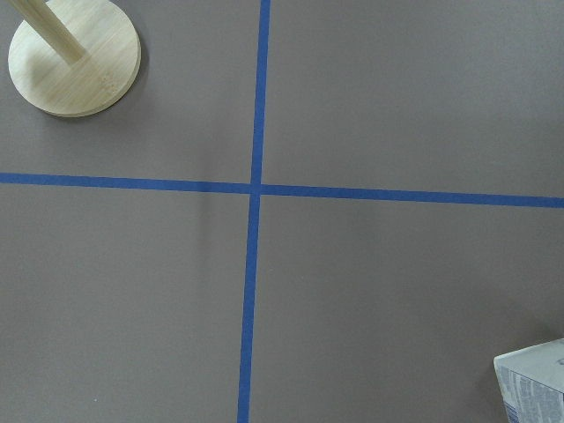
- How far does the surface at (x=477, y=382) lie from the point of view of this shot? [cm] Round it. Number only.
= 37
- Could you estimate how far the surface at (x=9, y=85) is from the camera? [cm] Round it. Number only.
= 41
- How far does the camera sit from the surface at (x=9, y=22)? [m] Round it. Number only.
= 0.42
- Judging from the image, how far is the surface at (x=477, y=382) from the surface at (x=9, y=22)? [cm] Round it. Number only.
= 57
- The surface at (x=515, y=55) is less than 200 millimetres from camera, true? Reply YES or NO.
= NO
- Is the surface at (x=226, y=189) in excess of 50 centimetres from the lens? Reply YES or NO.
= NO
